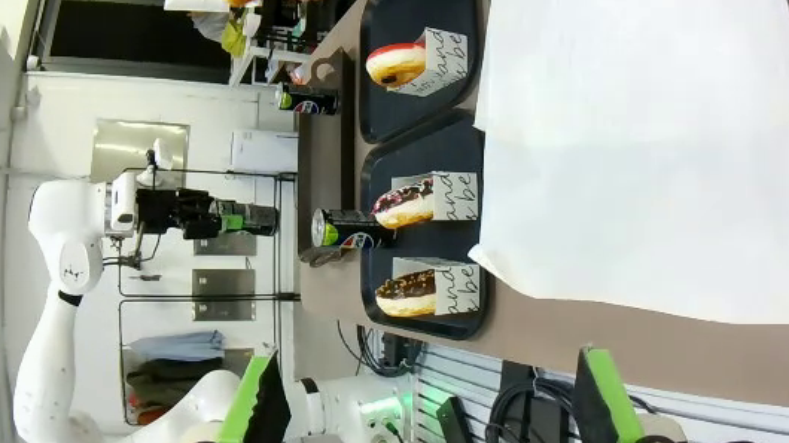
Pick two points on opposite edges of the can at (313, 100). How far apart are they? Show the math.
True size ≈ 11.2 cm
Endpoints: (277, 95), (336, 104)
Size in pixels = √((336 − 277)² + (104 − 95)²) = 60 px
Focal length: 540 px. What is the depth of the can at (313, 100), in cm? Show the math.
Distance from the camera = focal length × true size ÷ size in pixels = 540 × 11.2 ÷ 60 = 100.8 cm
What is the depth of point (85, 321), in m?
4.047
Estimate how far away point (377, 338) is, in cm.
110.7
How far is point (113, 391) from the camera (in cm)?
409.4
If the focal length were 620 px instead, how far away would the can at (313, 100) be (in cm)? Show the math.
Distance from the camera = focal length × true size ÷ size in pixels = 620 × 11.2 ÷ 60 = 115.7 cm
